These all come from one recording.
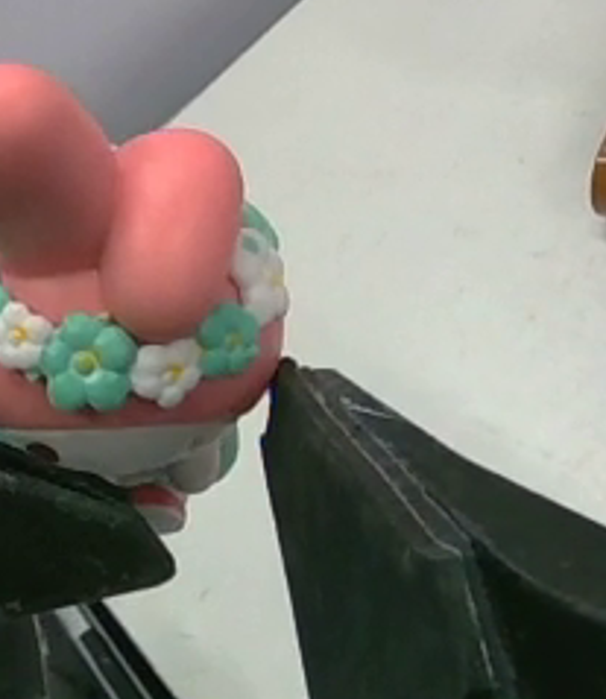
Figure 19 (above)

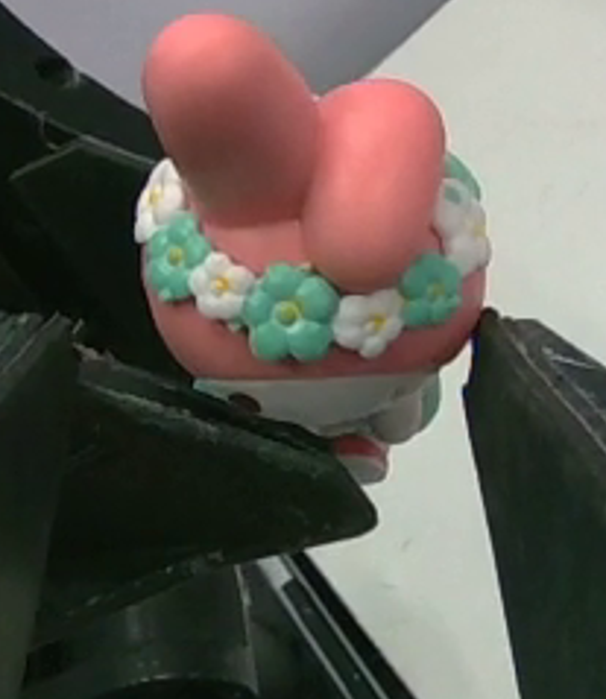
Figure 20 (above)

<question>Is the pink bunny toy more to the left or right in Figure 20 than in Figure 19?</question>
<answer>right</answer>
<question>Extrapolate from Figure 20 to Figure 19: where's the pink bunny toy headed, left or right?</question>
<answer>left</answer>
